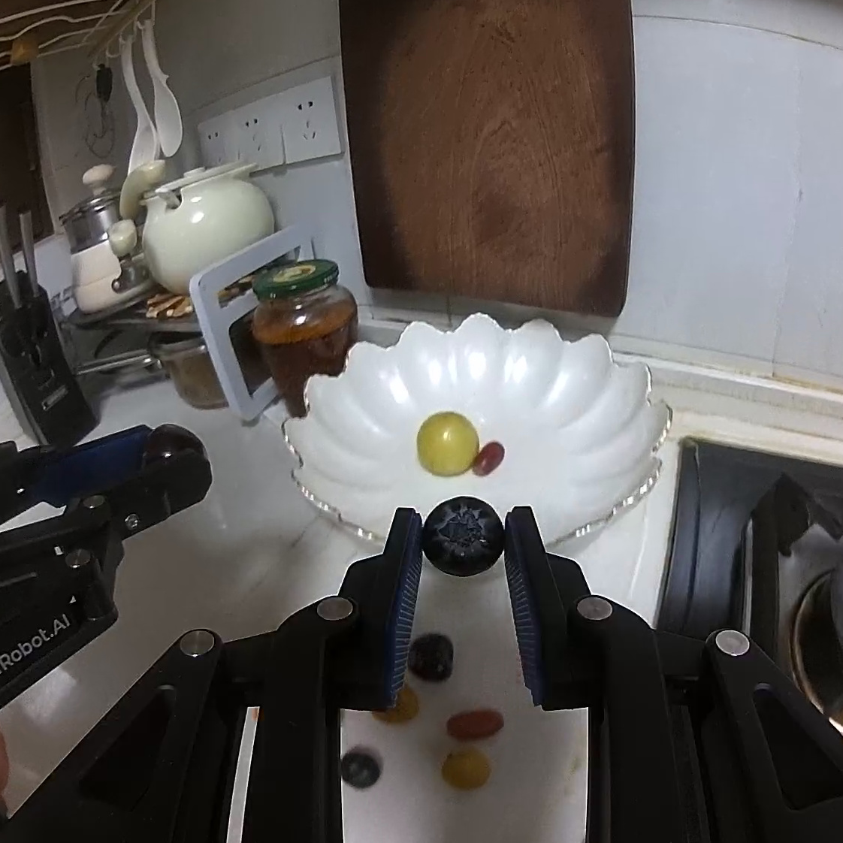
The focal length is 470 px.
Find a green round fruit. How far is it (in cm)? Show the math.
Position in the image: (445, 440)
Edges: (447, 412), (447, 475)
Size in the image = 475 - 412 = 63 px
Physical size ≈ 4.8 cm
Depth = focal length * physical size / size in the image = 470 * 4.8 / 63 = 35.8 cm
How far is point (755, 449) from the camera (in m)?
0.353
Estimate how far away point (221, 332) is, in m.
0.389
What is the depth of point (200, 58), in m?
0.426
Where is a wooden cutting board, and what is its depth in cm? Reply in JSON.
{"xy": [487, 40], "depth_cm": 29.6}
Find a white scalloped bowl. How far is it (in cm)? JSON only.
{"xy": [578, 426], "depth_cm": 39.3}
